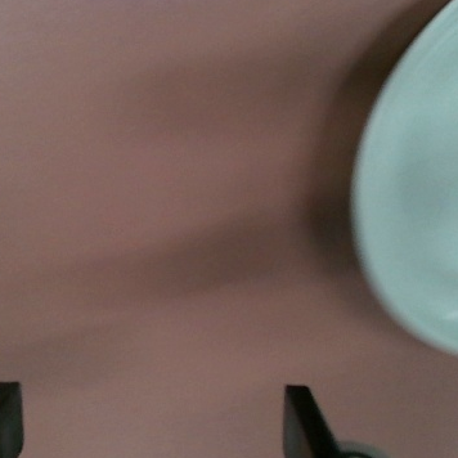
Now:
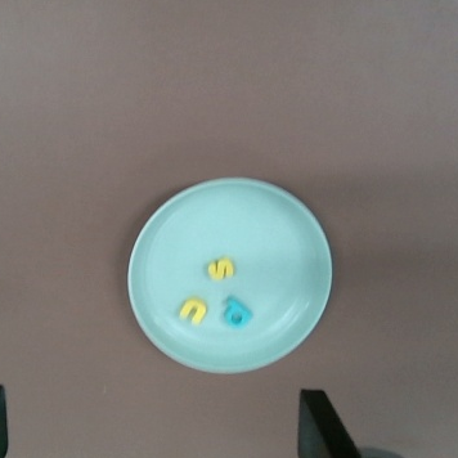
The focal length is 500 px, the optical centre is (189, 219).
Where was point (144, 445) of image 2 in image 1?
out of view
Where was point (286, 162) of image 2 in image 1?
out of view
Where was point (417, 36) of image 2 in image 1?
out of view
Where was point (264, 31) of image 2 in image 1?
out of view
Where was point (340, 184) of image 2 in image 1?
out of view
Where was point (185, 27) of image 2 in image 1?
out of view
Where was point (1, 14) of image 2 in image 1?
out of view
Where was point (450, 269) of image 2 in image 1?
out of view
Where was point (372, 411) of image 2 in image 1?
out of view
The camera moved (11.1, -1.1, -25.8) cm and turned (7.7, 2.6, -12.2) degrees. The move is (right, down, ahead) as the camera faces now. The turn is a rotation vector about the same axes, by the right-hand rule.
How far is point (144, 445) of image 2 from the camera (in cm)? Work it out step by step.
Same point in image 1: out of view, so can't triangulate
Estimated depth ≈ 55.2 cm
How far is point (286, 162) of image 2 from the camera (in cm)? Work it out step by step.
Same point in image 1: out of view, so can't triangulate
Estimated depth ≈ 48.2 cm
